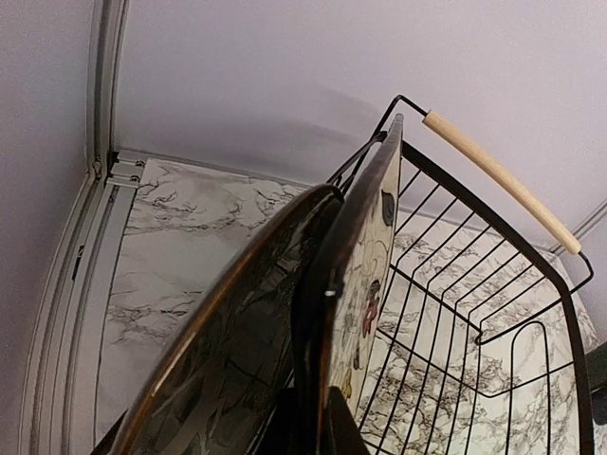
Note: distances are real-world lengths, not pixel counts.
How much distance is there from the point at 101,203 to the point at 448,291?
19.20 inches

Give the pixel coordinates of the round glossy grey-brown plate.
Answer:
(227,350)

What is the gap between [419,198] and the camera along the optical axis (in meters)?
0.53

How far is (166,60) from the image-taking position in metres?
0.30

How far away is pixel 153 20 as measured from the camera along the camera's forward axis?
0.858ft

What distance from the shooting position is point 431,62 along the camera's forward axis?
0.35 m

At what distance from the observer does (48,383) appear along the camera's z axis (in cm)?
19.1

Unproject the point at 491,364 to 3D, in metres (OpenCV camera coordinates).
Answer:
(0.265, 0.190, 0.388)

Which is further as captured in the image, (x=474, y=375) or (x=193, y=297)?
(x=474, y=375)

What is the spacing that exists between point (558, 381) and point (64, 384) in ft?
2.38

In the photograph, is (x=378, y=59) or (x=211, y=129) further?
(x=211, y=129)

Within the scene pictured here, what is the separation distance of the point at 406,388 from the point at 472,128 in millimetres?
386

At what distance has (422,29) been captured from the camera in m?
0.31

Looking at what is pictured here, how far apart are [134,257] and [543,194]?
2.589ft

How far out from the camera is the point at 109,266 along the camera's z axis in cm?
27.2

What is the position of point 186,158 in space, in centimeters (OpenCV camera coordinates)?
(-16.9, -10.3, 41.0)

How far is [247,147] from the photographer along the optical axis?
1.361ft

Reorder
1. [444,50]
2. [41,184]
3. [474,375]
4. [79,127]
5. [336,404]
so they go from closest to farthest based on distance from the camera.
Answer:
1. [336,404]
2. [41,184]
3. [79,127]
4. [444,50]
5. [474,375]
